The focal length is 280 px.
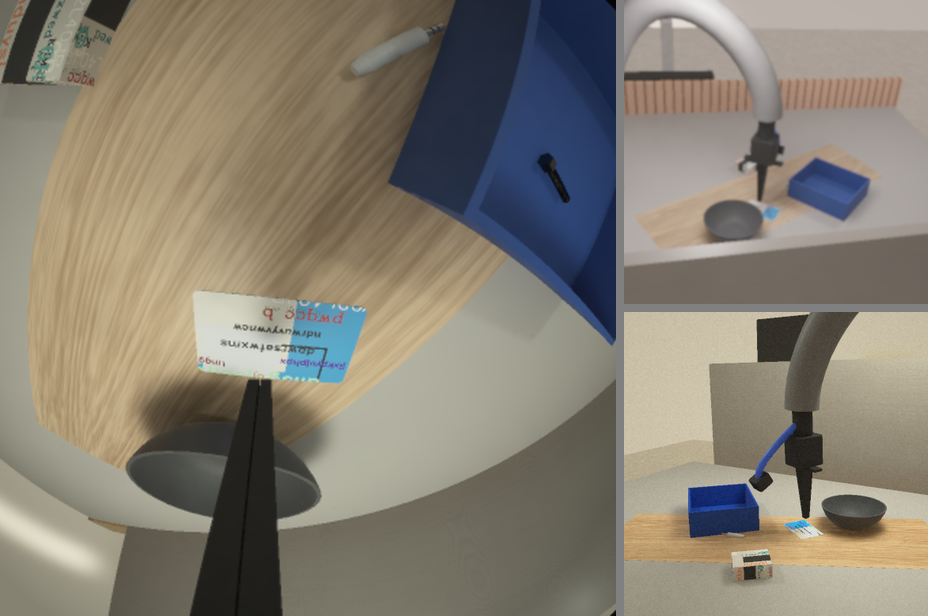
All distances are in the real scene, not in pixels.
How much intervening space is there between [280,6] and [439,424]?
0.286 meters

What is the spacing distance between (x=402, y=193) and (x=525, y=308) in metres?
0.123

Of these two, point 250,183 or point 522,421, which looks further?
point 522,421

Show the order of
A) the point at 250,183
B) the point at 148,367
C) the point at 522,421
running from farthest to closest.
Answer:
1. the point at 522,421
2. the point at 148,367
3. the point at 250,183

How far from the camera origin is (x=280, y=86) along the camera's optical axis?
0.269 feet

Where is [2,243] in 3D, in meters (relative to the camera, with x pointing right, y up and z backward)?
(-0.186, 0.041, -0.093)

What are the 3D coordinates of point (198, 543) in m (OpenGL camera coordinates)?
(-0.265, -0.607, -0.498)

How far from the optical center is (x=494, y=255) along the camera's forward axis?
12.7 cm

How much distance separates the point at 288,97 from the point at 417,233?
0.263ft

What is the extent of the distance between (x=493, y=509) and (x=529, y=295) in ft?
1.518

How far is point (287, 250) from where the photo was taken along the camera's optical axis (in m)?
0.119

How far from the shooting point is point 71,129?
7.4cm

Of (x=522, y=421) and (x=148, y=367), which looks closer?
(x=148, y=367)

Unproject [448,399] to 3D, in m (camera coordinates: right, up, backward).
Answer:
(0.109, -0.069, -0.189)

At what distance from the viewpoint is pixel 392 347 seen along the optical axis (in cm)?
15.4

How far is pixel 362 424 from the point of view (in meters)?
0.193

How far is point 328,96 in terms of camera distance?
86 millimetres

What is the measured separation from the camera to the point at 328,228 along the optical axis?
115 mm

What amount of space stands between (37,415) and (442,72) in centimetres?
41.3

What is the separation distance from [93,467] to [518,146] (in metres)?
0.494

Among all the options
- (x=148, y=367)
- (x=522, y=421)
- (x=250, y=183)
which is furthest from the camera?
(x=522, y=421)

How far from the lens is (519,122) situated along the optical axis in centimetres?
8.6
